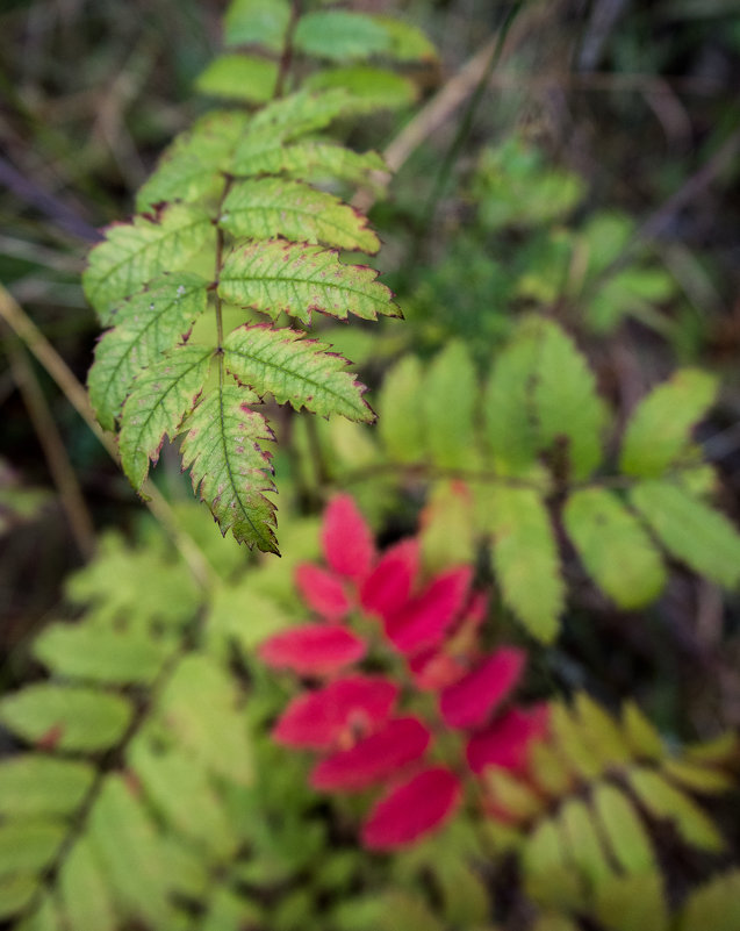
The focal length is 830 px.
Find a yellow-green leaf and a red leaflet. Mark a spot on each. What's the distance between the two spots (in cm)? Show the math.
Yellow-green leaf: at (526, 559), depth ≈ 23.8 cm
Red leaflet: at (337, 713), depth ≈ 24.6 cm
Difference across the image ≈ 7.2 cm
Depth difference = 24.6 - 23.8 = 0.8 cm
Distance = √(difference across the image² + depth difference²) = √(7.2² + 0.8²) = 7.2 cm
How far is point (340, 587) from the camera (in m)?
0.255
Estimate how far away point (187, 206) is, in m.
0.178
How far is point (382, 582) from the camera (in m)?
0.248
